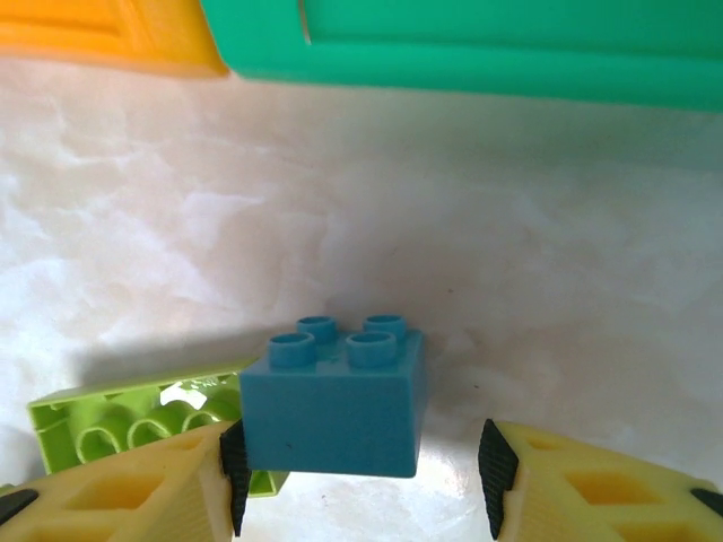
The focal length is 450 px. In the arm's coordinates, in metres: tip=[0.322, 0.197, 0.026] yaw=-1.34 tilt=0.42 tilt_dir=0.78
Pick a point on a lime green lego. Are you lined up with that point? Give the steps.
Lime green lego: at (86, 424)
Spot straight below the gripper: (364, 443)
Error right in the image ≈ -0.079 m
Error up in the image ≈ -0.007 m (measured parallel to the ground, though from here the point appears above the landing spot)
Image right, in the arm's axes = (cos(yaw), sin(yaw)) = (cos(-1.34), sin(-1.34)) = (0.229, -0.973)
Image up, in the arm's axes = (-sin(yaw), cos(yaw)) = (0.973, 0.229)
Move = error right × image right + error up × image up = -0.079 × (0.229, -0.973) + (-0.007) × (0.973, 0.229) = (-0.025, 0.075) m
Goal = tip + move = (0.322, 0.197) + (-0.025, 0.075) = (0.297, 0.272) m
Length of the move = √((-0.025)² + 0.075²) = 0.079 m
Lined up (within 0.02 m)? 0.079 ≥ 0.02, so no
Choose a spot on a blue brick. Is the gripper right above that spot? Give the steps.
Blue brick: at (334, 401)
Spot straight below the gripper: (364, 443)
Error right in the image ≈ -0.002 m
Error up in the image ≈ 0.014 m
Image right, in the arm's axes = (cos(yaw), sin(yaw)) = (cos(-1.34), sin(-1.34)) = (0.229, -0.973)
Image up, in the arm's axes = (-sin(yaw), cos(yaw)) = (0.973, 0.229)
Move = error right × image right + error up × image up = -0.002 × (0.229, -0.973) + 0.014 × (0.973, 0.229) = (0.013, 0.005) m
Goal = tip + move = (0.322, 0.197) + (0.013, 0.005) = (0.335, 0.202) m
Length of the move = √(0.013² + 0.005²) = 0.014 m
Lined up (within 0.02 m)? 0.014 < 0.02, so yes
